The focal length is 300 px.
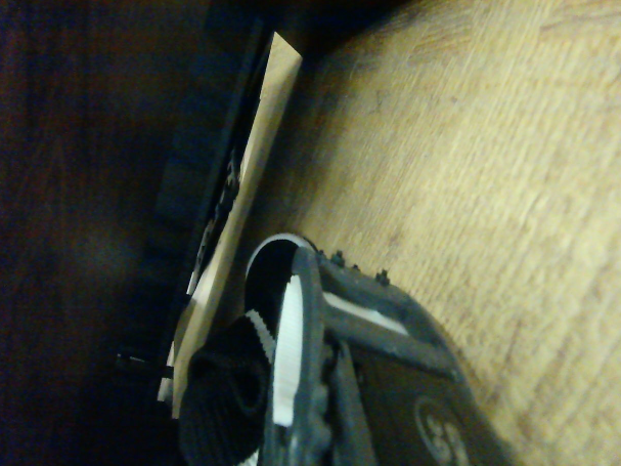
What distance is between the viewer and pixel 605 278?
0.188ft

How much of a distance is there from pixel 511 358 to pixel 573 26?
0.078 meters

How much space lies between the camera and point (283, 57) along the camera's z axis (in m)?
0.325

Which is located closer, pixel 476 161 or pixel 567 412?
pixel 567 412

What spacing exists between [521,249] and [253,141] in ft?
1.090

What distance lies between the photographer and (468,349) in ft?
0.246

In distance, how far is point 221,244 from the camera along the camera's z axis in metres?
0.368

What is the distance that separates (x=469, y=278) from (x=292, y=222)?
4.68 inches

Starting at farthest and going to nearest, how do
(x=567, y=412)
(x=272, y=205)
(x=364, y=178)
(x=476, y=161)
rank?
(x=272, y=205)
(x=364, y=178)
(x=476, y=161)
(x=567, y=412)

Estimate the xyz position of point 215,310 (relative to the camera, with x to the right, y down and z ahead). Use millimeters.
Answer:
(-101, 82, 307)

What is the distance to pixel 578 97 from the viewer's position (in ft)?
0.218

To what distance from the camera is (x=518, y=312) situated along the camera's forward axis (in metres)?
0.068

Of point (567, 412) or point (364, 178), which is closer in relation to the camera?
point (567, 412)

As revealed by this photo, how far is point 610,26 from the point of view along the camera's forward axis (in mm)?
63

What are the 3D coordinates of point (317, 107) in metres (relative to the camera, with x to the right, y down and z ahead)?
(0.004, -0.086, 0.195)

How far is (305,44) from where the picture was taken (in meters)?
0.230

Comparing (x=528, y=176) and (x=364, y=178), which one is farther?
(x=364, y=178)

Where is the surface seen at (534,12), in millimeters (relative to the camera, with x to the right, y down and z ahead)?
(60, -59, 79)

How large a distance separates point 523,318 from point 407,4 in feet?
0.457

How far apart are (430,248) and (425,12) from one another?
101 mm

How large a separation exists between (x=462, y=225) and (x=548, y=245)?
19 millimetres

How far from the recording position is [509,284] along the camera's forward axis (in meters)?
0.070

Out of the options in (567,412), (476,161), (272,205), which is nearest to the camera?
(567,412)
